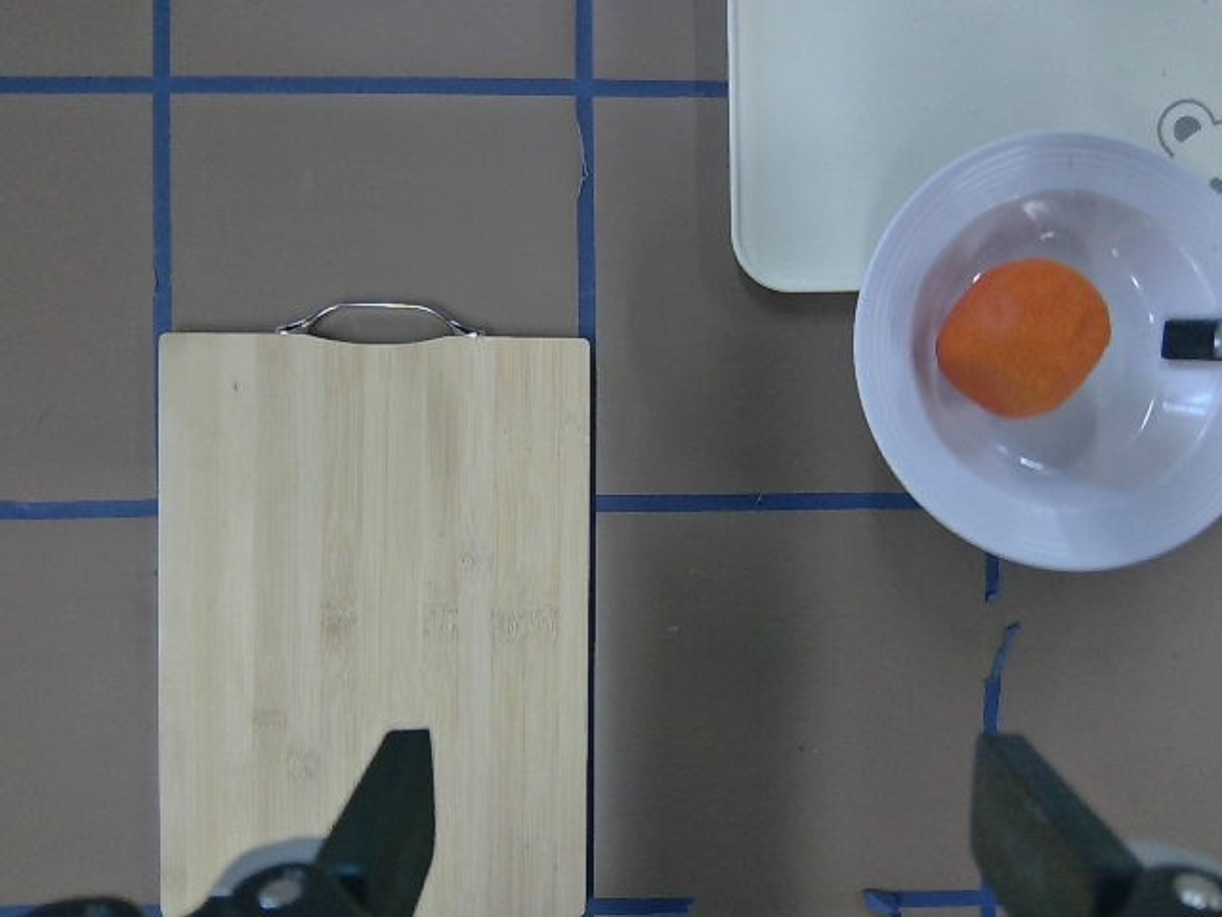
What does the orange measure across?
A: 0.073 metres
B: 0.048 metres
A: 0.073 metres
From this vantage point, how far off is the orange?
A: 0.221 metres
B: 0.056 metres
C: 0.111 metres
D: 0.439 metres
D: 0.439 metres
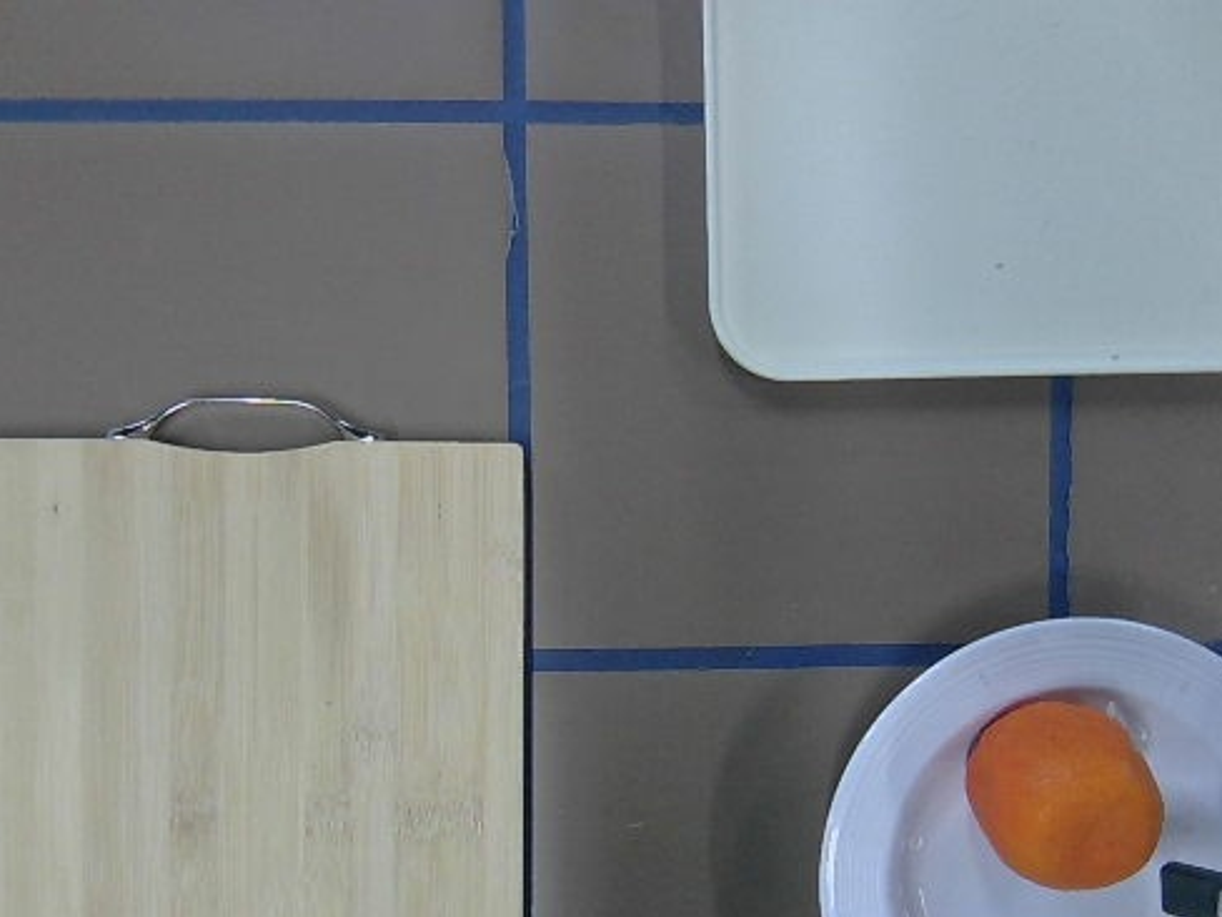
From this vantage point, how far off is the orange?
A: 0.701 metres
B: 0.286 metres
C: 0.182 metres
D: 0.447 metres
D: 0.447 metres
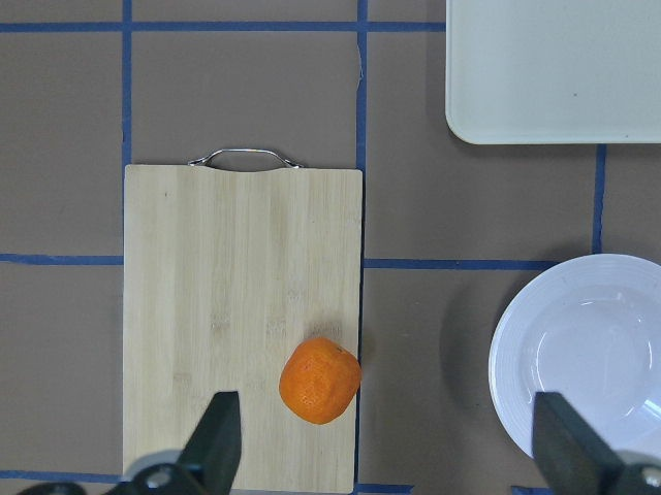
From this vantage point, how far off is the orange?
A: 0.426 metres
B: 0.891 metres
A: 0.426 metres
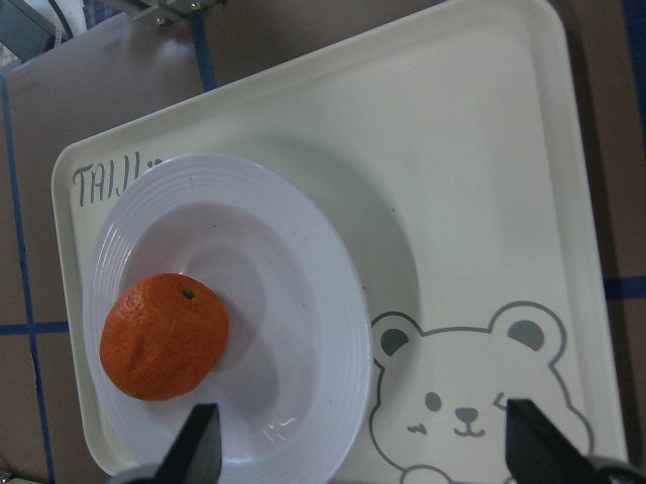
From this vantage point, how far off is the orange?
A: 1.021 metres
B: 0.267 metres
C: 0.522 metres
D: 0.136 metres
B: 0.267 metres
